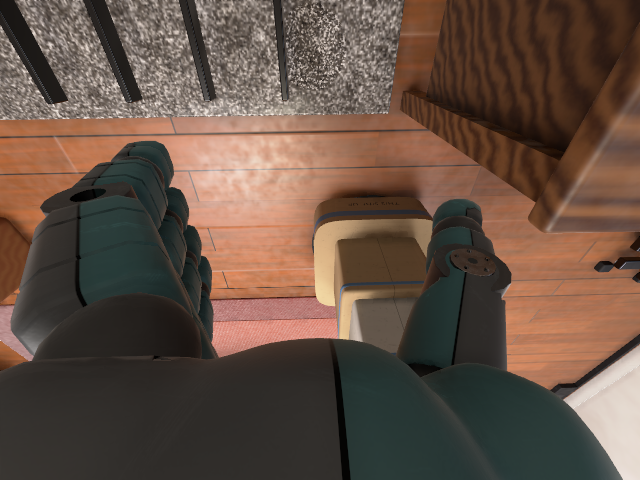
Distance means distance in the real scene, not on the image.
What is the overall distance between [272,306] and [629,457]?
314.5cm

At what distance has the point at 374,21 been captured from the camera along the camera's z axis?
0.74 meters

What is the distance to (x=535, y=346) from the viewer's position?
191.4 cm

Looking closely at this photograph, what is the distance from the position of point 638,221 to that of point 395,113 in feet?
2.45

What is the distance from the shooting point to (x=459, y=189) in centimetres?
109.8

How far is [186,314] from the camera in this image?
0.05m

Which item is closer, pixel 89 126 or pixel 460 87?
pixel 460 87

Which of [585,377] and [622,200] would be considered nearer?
[622,200]

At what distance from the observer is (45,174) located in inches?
39.75

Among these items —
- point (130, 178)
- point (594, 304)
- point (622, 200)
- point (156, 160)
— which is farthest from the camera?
point (594, 304)

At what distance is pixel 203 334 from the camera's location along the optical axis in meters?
0.08

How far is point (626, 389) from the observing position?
2.04 meters

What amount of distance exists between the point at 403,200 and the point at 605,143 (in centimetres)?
81.8

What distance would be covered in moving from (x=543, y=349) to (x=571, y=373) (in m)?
0.64

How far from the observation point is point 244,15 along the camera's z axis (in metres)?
0.73

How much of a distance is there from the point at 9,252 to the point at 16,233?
89 millimetres

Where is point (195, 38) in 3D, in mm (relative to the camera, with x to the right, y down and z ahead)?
(-312, -505, 629)

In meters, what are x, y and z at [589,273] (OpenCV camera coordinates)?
(1.547, 0.192, 1.442)

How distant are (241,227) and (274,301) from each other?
1.754ft

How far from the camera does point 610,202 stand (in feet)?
0.97

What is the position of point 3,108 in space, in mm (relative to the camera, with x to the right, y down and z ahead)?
(-1075, -447, 853)

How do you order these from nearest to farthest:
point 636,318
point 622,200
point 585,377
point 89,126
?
1. point 622,200
2. point 89,126
3. point 636,318
4. point 585,377

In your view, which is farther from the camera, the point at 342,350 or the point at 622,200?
the point at 622,200
